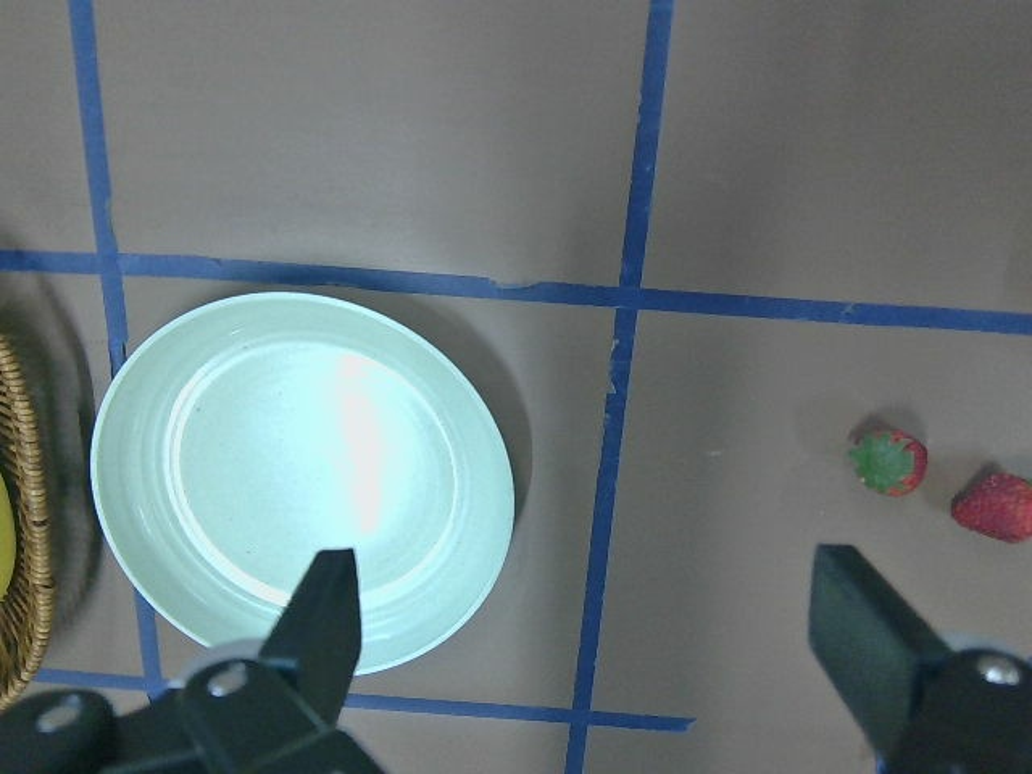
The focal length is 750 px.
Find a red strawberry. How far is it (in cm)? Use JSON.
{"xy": [994, 508], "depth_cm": 34.6}
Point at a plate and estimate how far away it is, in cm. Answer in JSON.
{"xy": [278, 428], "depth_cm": 36.0}
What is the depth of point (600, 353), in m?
0.350
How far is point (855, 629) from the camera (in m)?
0.124
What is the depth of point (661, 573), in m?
0.386
